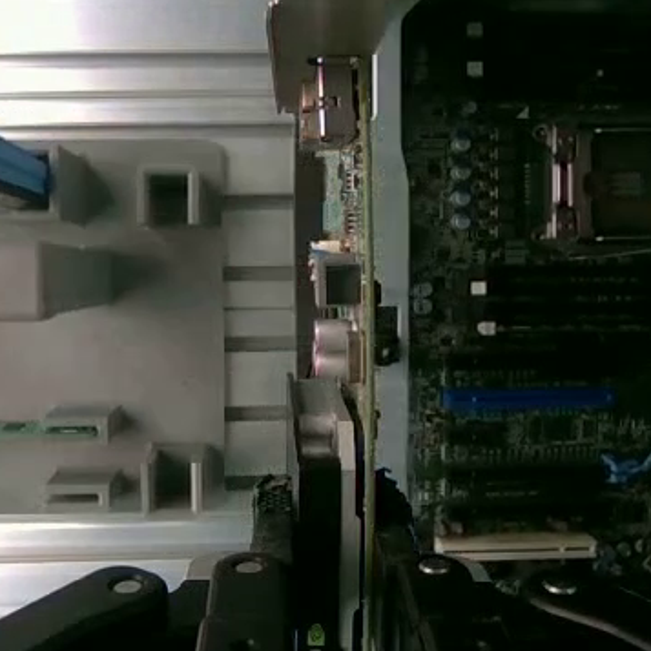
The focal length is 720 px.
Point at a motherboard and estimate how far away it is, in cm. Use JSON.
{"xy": [648, 216], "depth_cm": 38.9}
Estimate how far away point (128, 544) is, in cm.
40.7
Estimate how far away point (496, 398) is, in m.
0.389
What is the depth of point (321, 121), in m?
0.142
